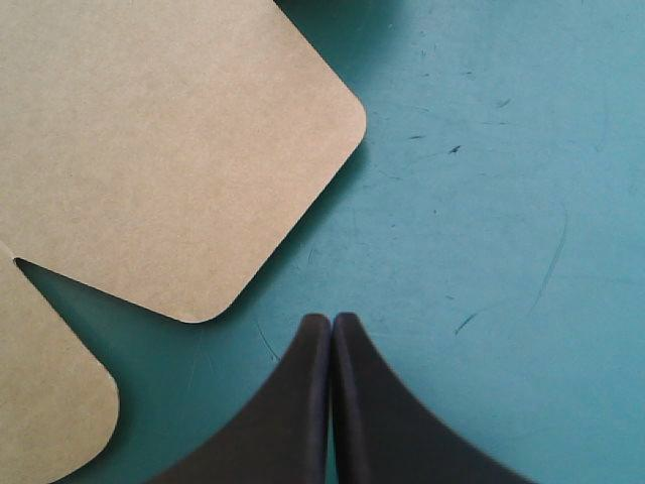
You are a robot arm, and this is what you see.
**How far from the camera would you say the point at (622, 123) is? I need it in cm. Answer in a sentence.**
Along the camera's viewing axis, the point at (622, 123) is 22 cm out.

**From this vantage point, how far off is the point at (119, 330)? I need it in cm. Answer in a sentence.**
The camera sees the point at (119, 330) at a depth of 21 cm.

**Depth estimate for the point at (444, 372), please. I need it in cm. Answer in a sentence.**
The depth of the point at (444, 372) is 20 cm.

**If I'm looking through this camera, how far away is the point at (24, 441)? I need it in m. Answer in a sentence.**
Relative to the camera, the point at (24, 441) sits at a depth of 0.20 m.

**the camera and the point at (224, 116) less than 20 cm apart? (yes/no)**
No.

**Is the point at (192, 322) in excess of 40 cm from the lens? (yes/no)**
No.

